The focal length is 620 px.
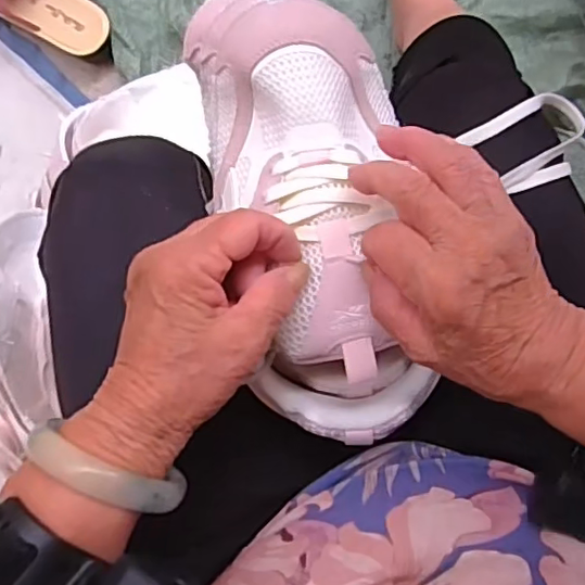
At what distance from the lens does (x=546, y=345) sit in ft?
0.85

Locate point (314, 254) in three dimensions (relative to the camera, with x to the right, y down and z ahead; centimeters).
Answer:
(1.2, -2.0, 32.1)

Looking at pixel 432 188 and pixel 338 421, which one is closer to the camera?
pixel 432 188

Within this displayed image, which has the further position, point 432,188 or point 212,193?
point 212,193

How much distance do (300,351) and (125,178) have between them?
14.6cm

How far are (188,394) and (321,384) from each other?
114 millimetres

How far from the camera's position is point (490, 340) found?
0.848 feet

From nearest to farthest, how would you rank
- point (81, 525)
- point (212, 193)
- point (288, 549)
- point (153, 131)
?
point (81, 525)
point (288, 549)
point (212, 193)
point (153, 131)

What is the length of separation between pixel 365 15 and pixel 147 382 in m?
0.60

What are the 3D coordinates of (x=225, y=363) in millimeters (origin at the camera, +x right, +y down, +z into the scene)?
(-27, 29, 271)

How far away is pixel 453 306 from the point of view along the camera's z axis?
25.4cm

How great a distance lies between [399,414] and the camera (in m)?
0.33

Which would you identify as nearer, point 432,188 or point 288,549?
point 432,188

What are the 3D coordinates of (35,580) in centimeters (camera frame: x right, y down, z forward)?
(-9.1, 10.4, 24.9)

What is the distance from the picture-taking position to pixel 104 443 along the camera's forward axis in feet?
0.86

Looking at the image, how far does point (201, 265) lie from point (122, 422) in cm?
7.0

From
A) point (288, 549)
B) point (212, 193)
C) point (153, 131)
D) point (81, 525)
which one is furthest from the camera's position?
point (153, 131)

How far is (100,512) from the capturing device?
258 millimetres

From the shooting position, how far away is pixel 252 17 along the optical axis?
0.34 metres

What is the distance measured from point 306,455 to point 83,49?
1.879 ft

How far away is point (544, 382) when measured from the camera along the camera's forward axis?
262 mm

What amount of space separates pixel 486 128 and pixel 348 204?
10.7 cm

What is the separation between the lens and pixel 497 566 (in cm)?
27.3
